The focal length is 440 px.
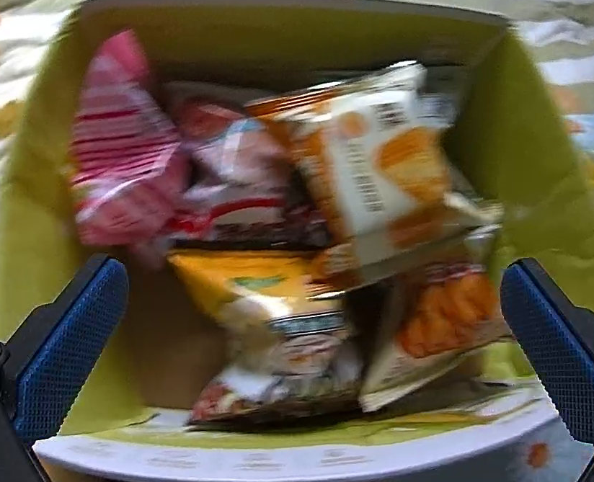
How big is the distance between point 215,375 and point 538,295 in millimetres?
214

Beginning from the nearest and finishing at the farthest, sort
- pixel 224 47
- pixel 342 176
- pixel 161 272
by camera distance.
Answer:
pixel 342 176 < pixel 224 47 < pixel 161 272

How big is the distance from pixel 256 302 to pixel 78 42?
0.574ft

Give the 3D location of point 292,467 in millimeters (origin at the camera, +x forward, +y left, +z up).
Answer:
(164, 3, -94)

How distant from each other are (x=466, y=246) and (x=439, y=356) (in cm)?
6.3

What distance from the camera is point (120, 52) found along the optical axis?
0.201 metres

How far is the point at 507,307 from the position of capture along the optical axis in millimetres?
106

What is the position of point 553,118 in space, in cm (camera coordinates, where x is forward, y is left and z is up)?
(23.1, -15.8, 6.8)

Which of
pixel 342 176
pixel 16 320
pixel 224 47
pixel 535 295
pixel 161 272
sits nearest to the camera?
pixel 535 295

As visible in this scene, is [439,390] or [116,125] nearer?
[116,125]

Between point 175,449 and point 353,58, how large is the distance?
0.243 metres

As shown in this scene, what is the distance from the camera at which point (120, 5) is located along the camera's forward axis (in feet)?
0.685

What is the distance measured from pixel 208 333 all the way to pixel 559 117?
0.255 metres

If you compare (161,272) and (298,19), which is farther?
(161,272)

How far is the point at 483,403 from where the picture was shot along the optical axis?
23.7 centimetres

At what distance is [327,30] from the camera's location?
0.785 feet

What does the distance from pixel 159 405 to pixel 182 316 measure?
60 mm

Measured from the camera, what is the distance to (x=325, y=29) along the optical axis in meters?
0.238

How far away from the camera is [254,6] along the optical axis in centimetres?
21.9

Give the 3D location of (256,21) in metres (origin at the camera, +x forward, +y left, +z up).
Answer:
(0.229, 0.024, 0.124)

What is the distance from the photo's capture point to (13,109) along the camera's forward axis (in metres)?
0.472

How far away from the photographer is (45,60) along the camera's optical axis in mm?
192
